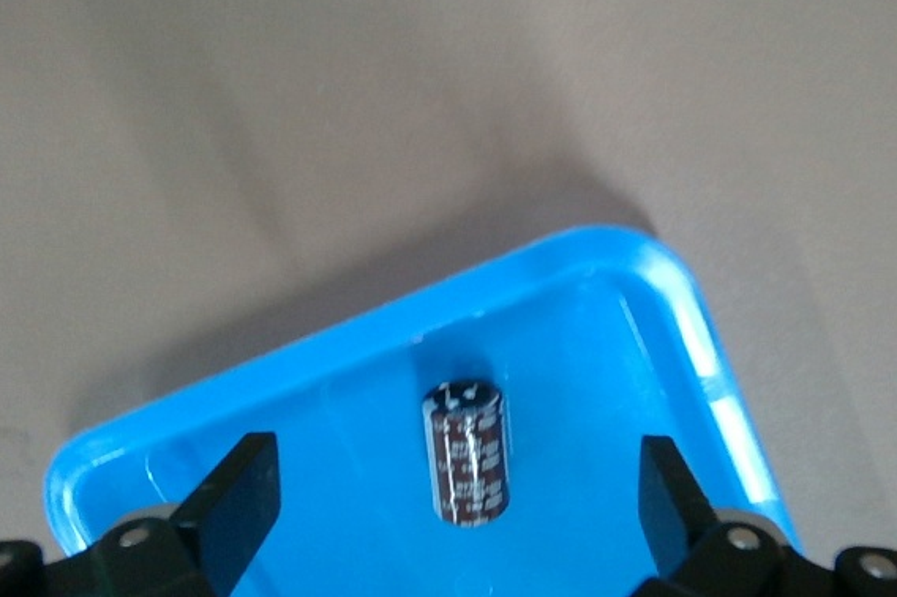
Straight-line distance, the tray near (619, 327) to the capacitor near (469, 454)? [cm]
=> 7
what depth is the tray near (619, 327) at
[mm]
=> 234
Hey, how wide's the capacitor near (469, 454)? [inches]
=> 1
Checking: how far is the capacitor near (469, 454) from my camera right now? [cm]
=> 22
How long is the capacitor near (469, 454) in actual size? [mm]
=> 53
